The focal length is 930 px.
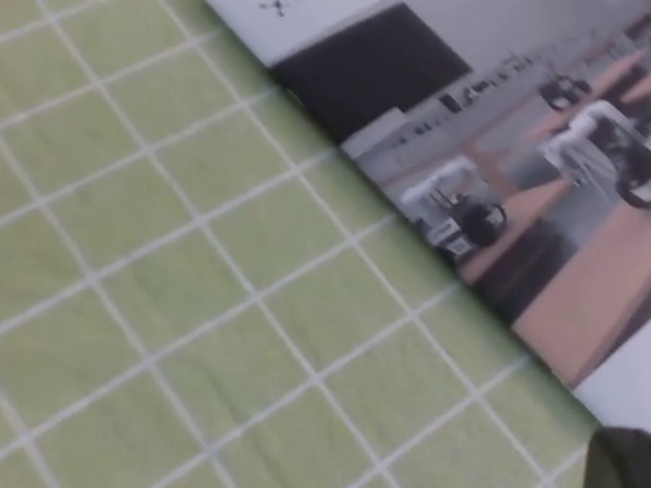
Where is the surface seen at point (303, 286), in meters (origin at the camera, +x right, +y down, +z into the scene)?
(-0.009, 0.017, 0.372)

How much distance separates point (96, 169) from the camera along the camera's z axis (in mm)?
386

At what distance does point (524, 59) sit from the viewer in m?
0.46

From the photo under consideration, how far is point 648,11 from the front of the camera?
0.49 meters

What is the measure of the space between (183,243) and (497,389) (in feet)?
0.45

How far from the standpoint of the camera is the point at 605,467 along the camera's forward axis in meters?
0.10

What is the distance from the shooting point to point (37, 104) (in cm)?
39.7

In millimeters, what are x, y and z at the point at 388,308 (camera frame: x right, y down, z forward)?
(25, 26, 374)

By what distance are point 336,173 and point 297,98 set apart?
4.3 cm

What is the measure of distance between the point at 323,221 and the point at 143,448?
121 mm

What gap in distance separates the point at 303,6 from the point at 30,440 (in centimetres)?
24.2

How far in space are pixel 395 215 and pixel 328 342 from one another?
68 mm

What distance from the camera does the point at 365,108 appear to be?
0.42 metres

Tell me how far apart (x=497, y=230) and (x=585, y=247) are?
3.8 cm

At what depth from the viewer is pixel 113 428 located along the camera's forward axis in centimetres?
33.1

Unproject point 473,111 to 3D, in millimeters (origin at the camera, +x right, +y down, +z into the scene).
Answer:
(68, -61, 433)

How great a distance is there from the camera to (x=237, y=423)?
33.9 centimetres

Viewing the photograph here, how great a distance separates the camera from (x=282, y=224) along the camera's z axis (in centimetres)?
38.6
